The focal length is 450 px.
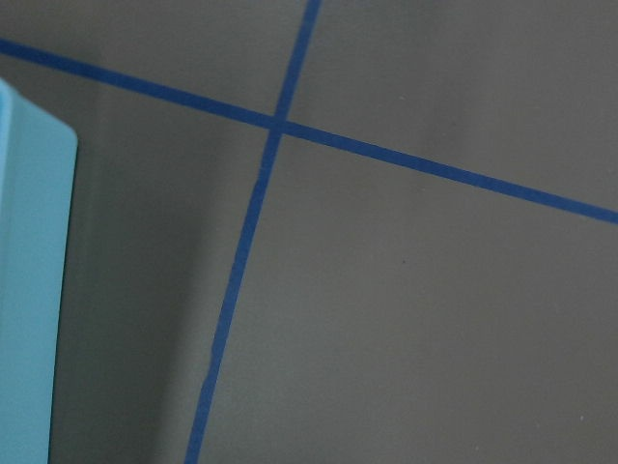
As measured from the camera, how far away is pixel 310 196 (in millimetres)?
352

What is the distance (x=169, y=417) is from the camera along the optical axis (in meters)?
0.35

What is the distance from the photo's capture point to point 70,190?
1.092ft

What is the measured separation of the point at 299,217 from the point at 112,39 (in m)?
0.19

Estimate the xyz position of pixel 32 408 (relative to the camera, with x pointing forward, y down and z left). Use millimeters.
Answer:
(319, 128, 199)

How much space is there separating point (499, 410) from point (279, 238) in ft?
0.77

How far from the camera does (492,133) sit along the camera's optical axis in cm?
35.8

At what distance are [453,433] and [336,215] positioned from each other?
0.21 meters

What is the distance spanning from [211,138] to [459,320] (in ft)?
0.81

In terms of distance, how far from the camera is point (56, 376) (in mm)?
346

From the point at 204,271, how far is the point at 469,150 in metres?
0.23

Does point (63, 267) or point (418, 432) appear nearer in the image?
point (63, 267)

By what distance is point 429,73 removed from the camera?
0.35 metres

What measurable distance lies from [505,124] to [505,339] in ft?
0.58

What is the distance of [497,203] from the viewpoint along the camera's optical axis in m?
0.36

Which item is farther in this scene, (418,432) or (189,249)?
(418,432)

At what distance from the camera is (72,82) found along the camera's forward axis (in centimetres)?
33.3

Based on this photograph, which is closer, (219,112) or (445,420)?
(219,112)

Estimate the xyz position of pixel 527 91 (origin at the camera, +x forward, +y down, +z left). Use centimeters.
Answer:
(35.8, -11.2, -17.6)

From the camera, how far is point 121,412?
352 mm

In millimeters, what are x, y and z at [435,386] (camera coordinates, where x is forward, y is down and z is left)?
(370, 129, -104)
